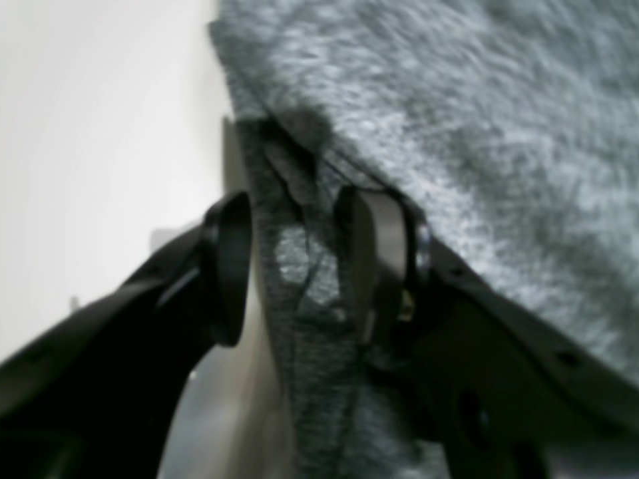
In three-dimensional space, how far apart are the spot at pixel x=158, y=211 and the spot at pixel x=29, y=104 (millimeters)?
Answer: roughly 70 millimeters
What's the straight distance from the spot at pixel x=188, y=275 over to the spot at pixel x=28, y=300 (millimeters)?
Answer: roughly 111 millimeters
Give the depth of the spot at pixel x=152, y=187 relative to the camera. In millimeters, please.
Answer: roughly 138 millimeters
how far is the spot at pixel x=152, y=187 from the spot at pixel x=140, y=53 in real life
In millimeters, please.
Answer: roughly 51 millimeters
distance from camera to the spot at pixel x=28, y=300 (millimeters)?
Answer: roughly 147 millimeters
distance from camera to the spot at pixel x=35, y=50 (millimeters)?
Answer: roughly 141 millimeters
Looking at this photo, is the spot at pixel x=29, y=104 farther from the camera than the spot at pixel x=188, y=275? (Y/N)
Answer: Y
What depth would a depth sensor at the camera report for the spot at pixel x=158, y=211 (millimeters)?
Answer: roughly 139 millimeters
